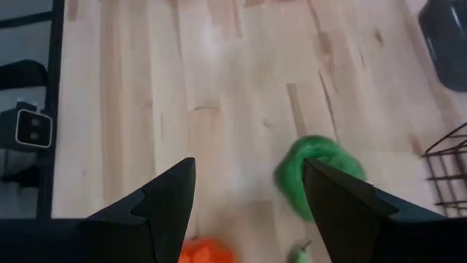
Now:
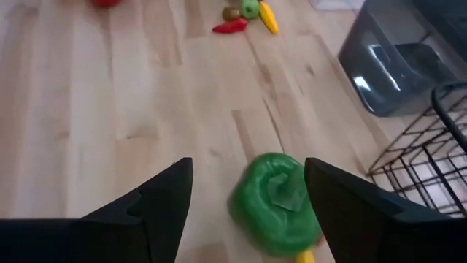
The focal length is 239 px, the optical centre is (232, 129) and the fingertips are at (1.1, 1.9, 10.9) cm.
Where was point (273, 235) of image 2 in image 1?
[304, 208]
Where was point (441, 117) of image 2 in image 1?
out of view
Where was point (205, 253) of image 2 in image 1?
[258, 206]
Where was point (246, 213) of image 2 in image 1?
[286, 187]
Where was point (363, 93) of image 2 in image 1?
[440, 63]
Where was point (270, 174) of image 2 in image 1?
[311, 156]
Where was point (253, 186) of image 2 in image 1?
[294, 165]
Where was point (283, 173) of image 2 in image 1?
[324, 156]
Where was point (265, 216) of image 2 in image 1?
[301, 191]
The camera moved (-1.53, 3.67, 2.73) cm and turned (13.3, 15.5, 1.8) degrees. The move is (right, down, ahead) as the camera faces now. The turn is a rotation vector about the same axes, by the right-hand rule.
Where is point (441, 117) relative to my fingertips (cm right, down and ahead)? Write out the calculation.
In image 1: out of view, so can't triangulate
Estimated depth ≈ 16.4 cm
Right of the camera ≈ 14.6 cm
Down from the camera ≈ -0.9 cm
Offset = (right, down, depth) - fingertips = (14.6, -0.9, 16.4) - (1.1, 1.9, 10.9) = (13.5, -2.8, 5.5) cm
Would the fingertips close on that exact spot? no
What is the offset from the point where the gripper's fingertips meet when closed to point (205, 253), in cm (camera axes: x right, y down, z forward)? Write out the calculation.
In image 1: (258, 206)
Lens distortion: small
Without the rotation = (258, 206) rotated by (-13.3, -15.5, -1.8) degrees = (196, 275)
Parallax in y = 275 - 253 = 22 px
Pixels from centre = 275 - 129 = 146 px
Depth = (focal length × move down - pixels from centre × move ahead) / parallax = (239 × 3.67 - 146 × 2.73) / 22 = (877.13 - 398.58) / 22 = 478.55 / 22 = 21.8 cm
Right of the camera = (x - centre x) × depth / focal length = (205 - 232) × 21.8 / 239 = -2.5 cm
Down from the camera = (y - centre y) × depth / focal length = (253 - 129) × 21.8 / 239 = 11.3 cm
Offset = (right, down, depth) - fingertips = (-2.5, 11.3, 21.8) - (1.1, 1.9, 10.9) = (-3.6, 9.4, 10.9) cm
Would the fingertips close on that exact spot? no
